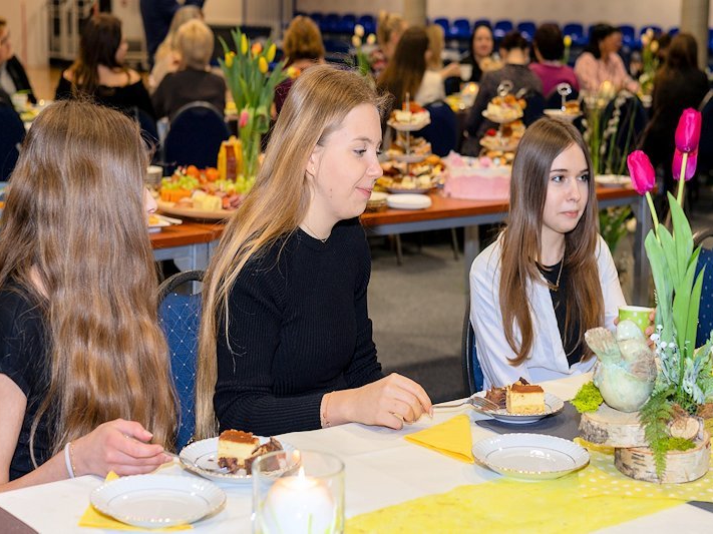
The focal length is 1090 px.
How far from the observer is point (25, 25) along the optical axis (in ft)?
52.2

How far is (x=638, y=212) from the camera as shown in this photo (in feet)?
14.5

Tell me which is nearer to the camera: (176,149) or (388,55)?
(176,149)

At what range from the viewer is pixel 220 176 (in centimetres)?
393

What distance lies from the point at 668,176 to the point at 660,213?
3.77 feet

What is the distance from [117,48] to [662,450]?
15.5 ft

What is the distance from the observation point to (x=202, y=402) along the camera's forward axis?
2.03 m

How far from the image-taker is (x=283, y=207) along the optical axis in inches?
80.1

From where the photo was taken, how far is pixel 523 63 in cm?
657

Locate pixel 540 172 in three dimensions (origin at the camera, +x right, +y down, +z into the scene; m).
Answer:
(0.43, -0.22, 2.55)

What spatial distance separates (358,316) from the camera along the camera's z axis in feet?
7.36

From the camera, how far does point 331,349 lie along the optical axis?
82.0 inches

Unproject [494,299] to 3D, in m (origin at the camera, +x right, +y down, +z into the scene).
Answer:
(0.31, 0.07, 2.45)

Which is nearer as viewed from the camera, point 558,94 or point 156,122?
point 156,122

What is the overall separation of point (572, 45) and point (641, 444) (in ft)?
44.5

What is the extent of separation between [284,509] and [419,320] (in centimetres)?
399

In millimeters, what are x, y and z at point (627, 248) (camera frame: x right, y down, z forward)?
(1581, -105, 6372)

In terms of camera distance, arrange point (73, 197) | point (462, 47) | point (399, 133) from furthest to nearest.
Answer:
point (462, 47)
point (399, 133)
point (73, 197)

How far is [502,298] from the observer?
2.43m

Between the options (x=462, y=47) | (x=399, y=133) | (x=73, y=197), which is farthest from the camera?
(x=462, y=47)

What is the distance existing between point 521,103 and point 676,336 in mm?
3307

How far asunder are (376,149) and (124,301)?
0.60 metres
